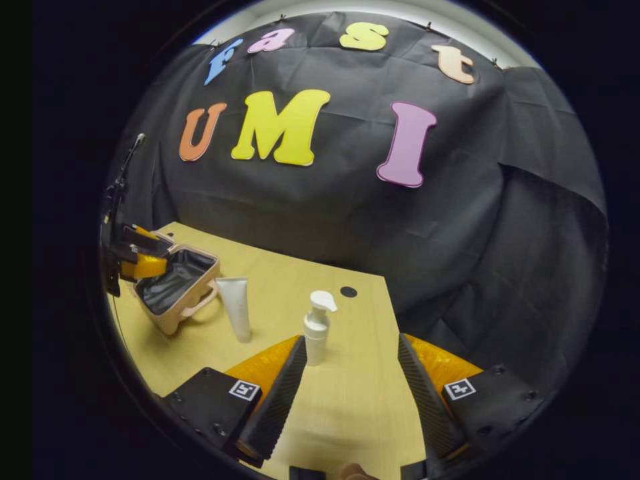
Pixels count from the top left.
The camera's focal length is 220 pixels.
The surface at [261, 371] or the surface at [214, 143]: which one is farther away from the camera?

the surface at [214, 143]

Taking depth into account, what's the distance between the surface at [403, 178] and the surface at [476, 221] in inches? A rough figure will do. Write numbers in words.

thirteen inches

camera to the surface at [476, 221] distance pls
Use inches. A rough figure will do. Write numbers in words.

twenty-six inches

